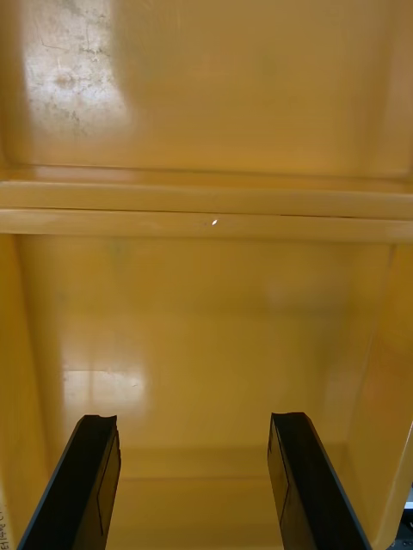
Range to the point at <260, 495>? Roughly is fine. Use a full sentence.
The estimated depth of the point at <260, 495> from the camera is 34 centimetres.
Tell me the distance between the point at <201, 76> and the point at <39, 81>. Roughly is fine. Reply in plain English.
Straight-line distance, the point at <201, 76> to the point at <39, 81>: 11 centimetres.
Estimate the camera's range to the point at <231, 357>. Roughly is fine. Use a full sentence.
The distance between the lens and the point at <231, 357> is 30 centimetres.
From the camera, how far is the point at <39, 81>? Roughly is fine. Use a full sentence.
Looking through the camera, the point at <39, 81> is about 23 centimetres away.
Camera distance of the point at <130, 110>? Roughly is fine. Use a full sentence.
The point at <130, 110> appears at a camera distance of 23 centimetres.
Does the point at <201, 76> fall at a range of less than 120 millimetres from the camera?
nope
